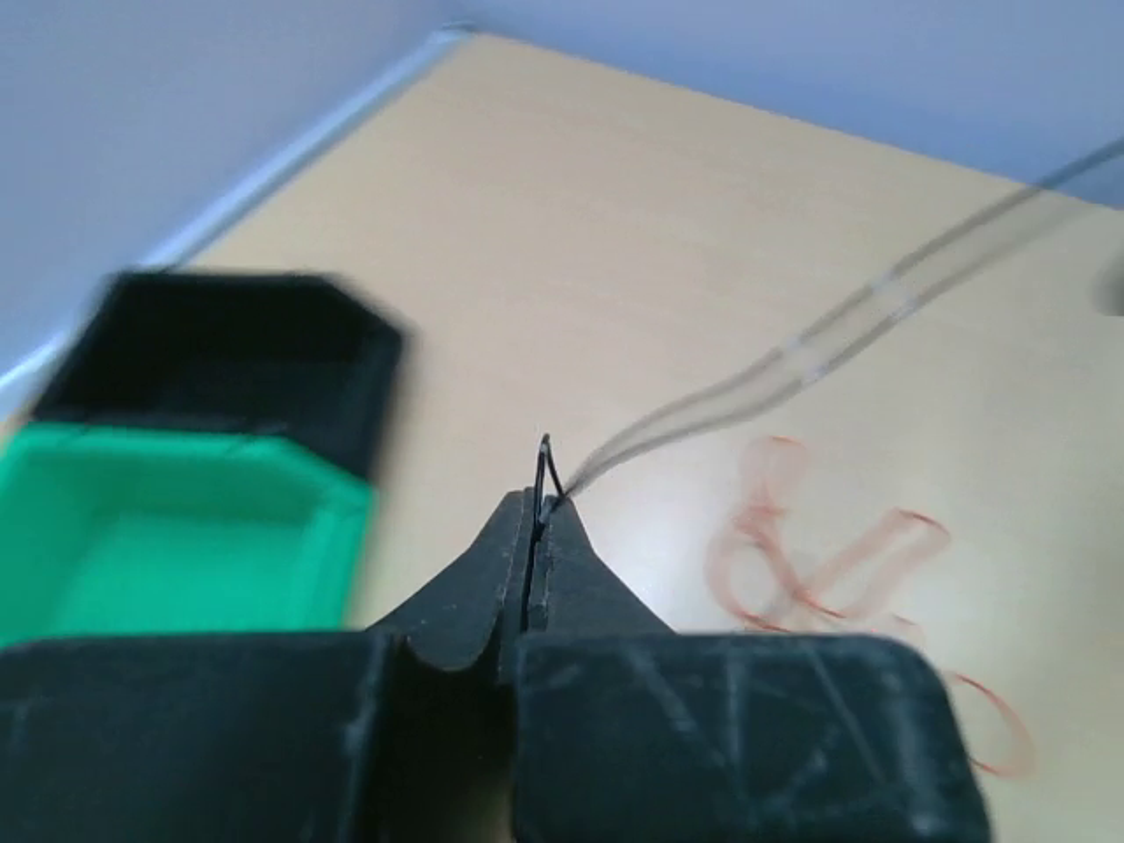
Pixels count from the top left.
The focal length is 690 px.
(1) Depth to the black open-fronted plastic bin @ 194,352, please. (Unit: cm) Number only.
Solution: 46.7
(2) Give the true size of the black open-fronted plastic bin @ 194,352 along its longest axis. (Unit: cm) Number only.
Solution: 17.6
